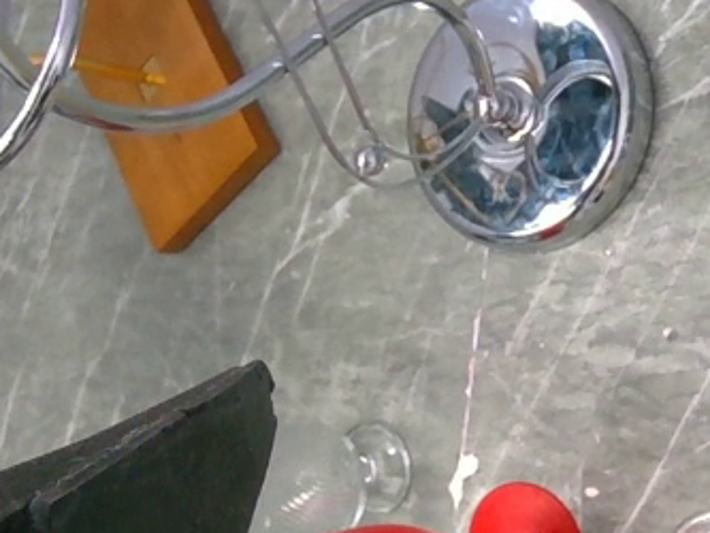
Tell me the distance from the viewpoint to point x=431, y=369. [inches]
21.4 inches.
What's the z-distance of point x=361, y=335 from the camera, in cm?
58.0 centimeters.
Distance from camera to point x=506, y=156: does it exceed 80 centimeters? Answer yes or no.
No.
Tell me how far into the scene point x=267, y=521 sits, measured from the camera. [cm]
63.2 centimeters.
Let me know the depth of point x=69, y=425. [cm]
78.2 centimeters.
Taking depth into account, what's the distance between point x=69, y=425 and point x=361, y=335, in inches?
12.2 inches.
